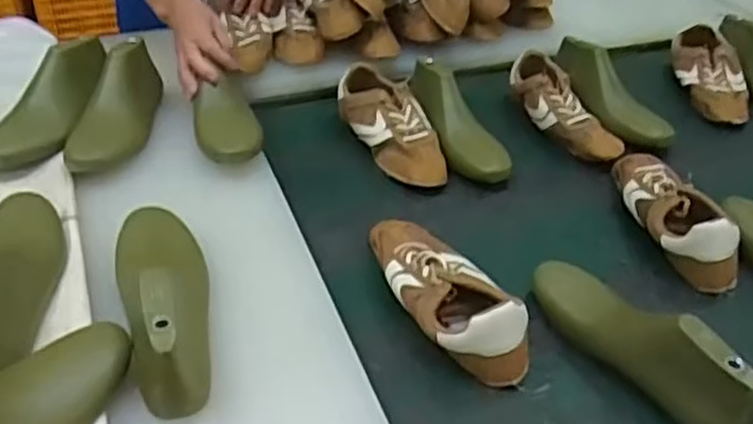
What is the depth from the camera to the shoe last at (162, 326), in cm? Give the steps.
Opposite edges: (150, 206), (187, 416)
Actual size across the view ≈ 20.3 cm
Apparent size = √((187 − 150)² + (416 − 206)²) = 213 px
Focal length ≈ 740 px
Depth = focal length × actual size ÷ apparent size = 740 × 20.3 ÷ 213 = 70.5 cm
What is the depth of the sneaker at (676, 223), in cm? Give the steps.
Opposite edges: (617, 160), (735, 287)
Actual size across the view ≈ 21.8 cm
Apparent size = √((735 − 617)² + (287 − 160)²) = 173 px
Depth = focal length × actual size ÷ apparent size = 740 × 21.8 ÷ 173 = 93.2 cm
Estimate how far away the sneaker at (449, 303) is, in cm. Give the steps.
Opposite edges: (368, 239), (529, 363)
Actual size across the view ≈ 22.0 cm
Apparent size = √((529 − 368)² + (363 − 239)²) = 203 px
Depth = focal length × actual size ÷ apparent size = 740 × 22.0 ÷ 203 = 80.2 cm
